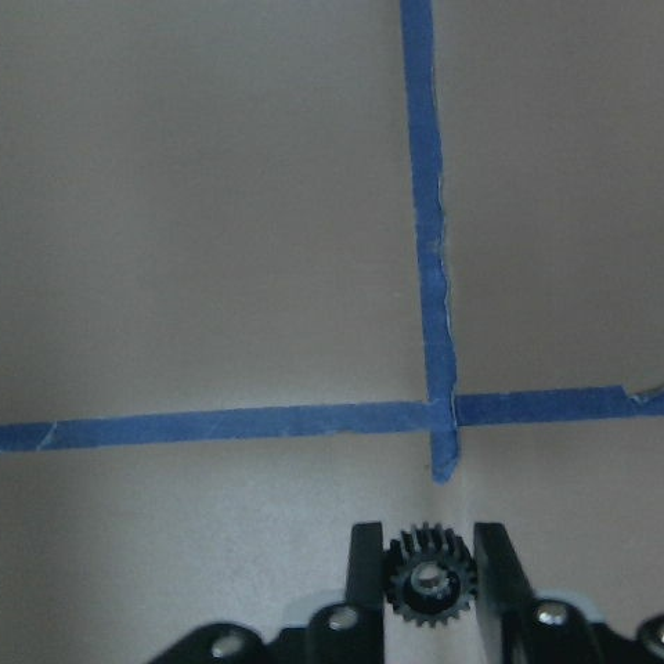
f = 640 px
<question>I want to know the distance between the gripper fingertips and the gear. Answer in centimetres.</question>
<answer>0.4</answer>
